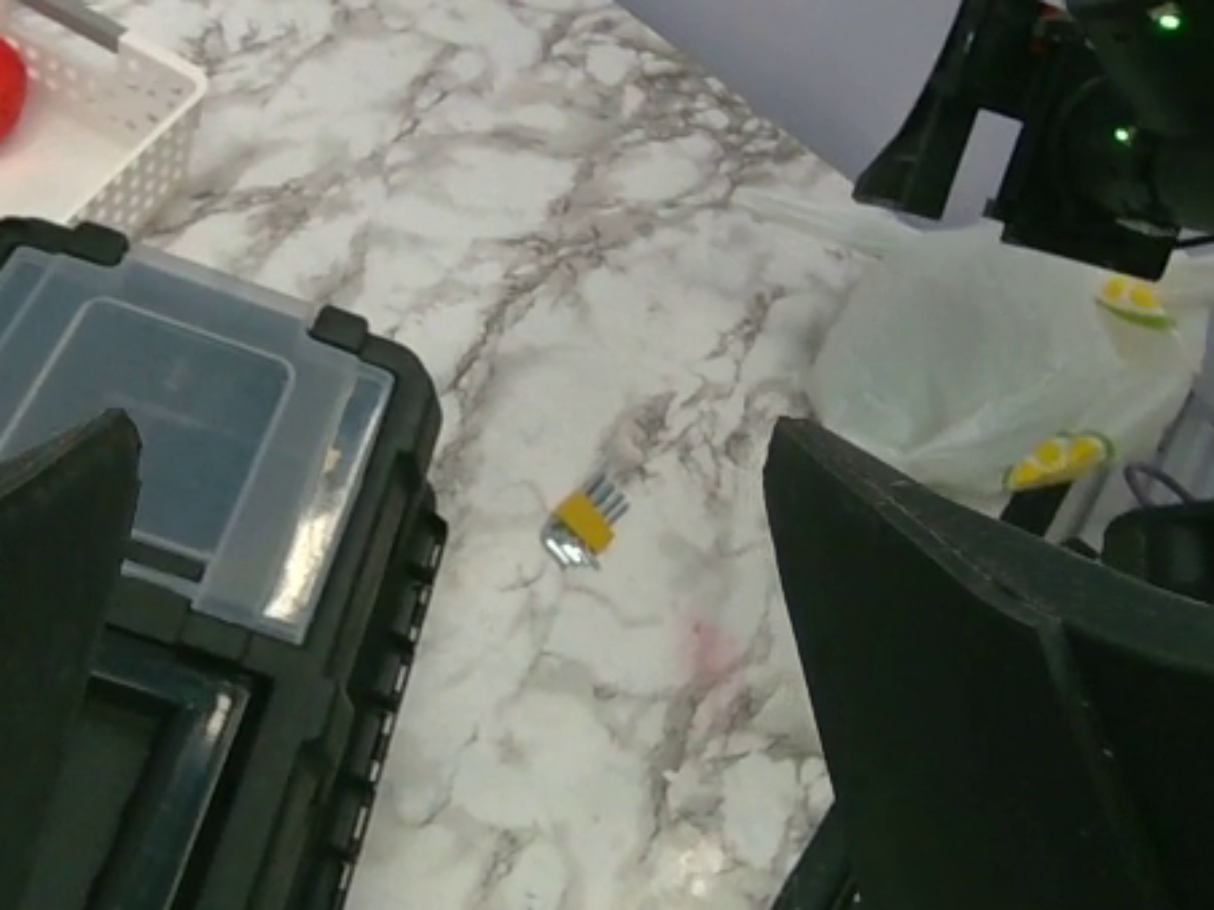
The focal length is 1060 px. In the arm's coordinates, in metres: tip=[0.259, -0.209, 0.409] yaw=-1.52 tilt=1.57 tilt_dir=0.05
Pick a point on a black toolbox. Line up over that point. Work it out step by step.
Black toolbox: at (226, 750)
Spot straight below the gripper: (297, 806)
Offset right in the picture ≈ -0.021 m
Offset up in the picture ≈ 0.012 m
Picture right, in the arm's axes = (cos(yaw), sin(yaw)) = (cos(-1.52), sin(-1.52)) = (0.051, -0.999)
Picture up, in the arm's axes = (-sin(yaw), cos(yaw)) = (0.999, 0.051)
Move = offset right × picture right + offset up × picture up = -0.021 × (0.051, -0.999) + 0.012 × (0.999, 0.051) = (0.011, 0.022) m
Goal = tip + move = (0.259, -0.209) + (0.011, 0.022) = (0.270, -0.187) m
Length of the move = √(0.011² + 0.022²) = 0.025 m
Lined up already (within 0.02 m)? 0.025 ≥ 0.02, so no
